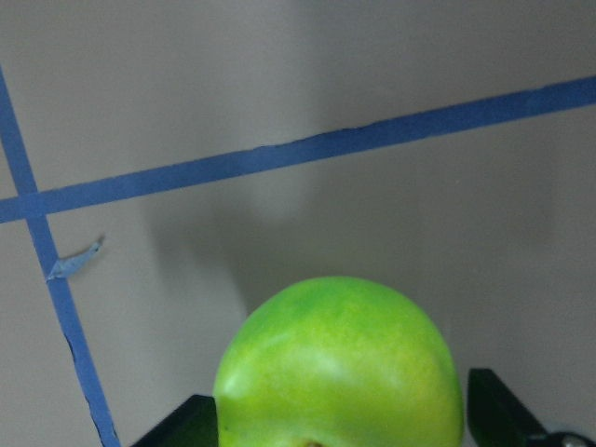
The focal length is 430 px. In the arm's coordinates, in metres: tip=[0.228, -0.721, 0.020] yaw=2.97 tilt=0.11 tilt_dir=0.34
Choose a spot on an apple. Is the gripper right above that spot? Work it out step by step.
Apple: pixel (338, 363)
Where the gripper would land: (334, 380)
Gap right in the image ≈ 0.002 m
Gap up in the image ≈ 0.017 m
Image right, in the arm's axes = (cos(yaw), sin(yaw)) = (cos(2.97), sin(2.97)) = (-0.985, 0.171)
Image up, in the arm's axes = (-sin(yaw), cos(yaw)) = (-0.171, -0.985)
Move = gap right × image right + gap up × image up = 0.002 × (-0.985, 0.171) + 0.017 × (-0.171, -0.985) = (-0.005, -0.016) m
Target = tip + move = (0.228, -0.721) + (-0.005, -0.016) = (0.223, -0.737) m
Distance to move = √((-0.005)² + (-0.016)²) = 0.017 m
Lined up (within 0.02 m)? 0.017 < 0.02, so yes
